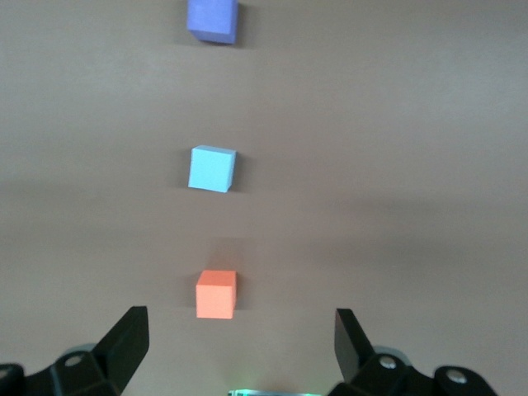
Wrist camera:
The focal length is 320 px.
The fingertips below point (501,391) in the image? no
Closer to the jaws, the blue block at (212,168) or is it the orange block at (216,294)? blue block
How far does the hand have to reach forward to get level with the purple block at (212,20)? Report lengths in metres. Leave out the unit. 0.310
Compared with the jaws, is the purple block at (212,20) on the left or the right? left
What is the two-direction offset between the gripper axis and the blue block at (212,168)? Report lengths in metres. left: 0.068, then up: 0.068
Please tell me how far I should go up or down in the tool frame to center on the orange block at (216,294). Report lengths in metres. down: 0.145
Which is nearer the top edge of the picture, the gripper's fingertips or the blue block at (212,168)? the blue block at (212,168)
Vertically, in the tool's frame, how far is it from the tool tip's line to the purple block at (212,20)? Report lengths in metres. up: 0.274
